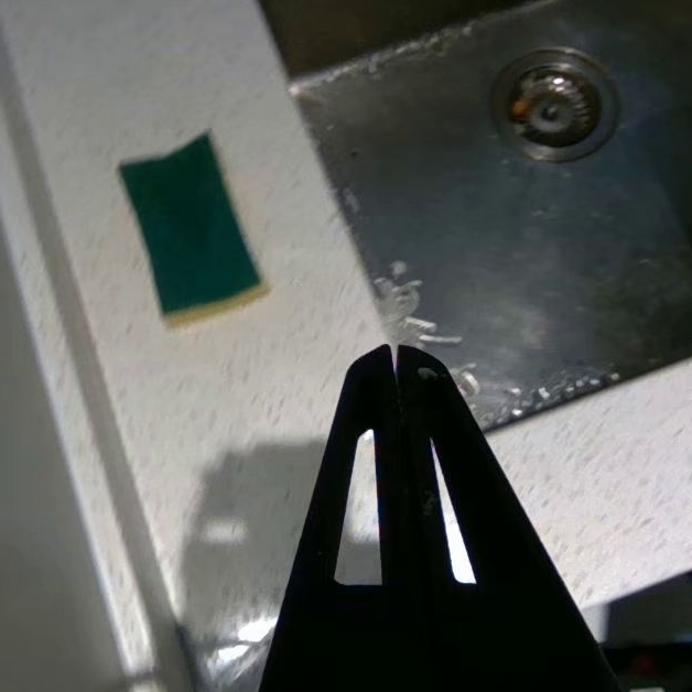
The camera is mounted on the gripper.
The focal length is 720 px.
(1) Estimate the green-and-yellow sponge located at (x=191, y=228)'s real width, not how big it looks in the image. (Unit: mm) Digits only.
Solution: 57
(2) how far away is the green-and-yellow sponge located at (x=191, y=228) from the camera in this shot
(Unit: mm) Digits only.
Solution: 412
